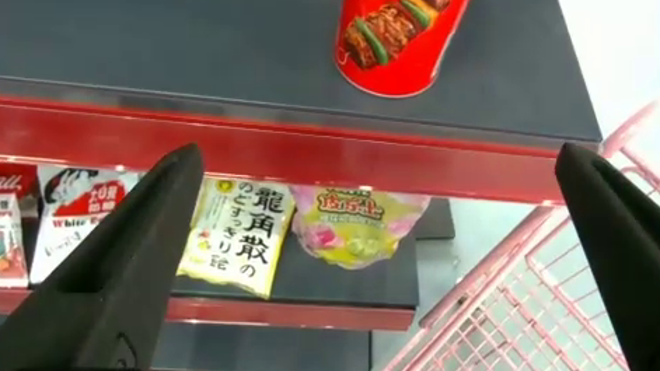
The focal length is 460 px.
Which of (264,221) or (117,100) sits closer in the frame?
(117,100)

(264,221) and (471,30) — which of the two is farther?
(264,221)

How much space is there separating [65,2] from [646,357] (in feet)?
1.074

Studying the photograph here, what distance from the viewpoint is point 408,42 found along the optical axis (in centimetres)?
22.8

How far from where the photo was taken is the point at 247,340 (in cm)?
98.5

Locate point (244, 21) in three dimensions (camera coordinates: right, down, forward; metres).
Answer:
(-0.054, -0.103, 0.288)

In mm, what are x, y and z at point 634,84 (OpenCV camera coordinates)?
(1192, -396, 1765)

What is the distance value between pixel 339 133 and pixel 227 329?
0.835m

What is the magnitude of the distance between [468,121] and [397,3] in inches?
3.45

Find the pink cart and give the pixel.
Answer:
(638, 122)

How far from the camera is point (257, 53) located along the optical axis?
0.902 ft

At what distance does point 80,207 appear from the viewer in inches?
24.19

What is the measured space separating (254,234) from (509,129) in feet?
1.439

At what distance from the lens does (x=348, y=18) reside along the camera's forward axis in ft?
0.786

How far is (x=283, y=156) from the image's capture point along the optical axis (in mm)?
264

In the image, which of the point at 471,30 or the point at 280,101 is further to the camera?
the point at 471,30

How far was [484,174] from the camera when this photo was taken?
27.8cm

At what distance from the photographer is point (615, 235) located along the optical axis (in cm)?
9.4
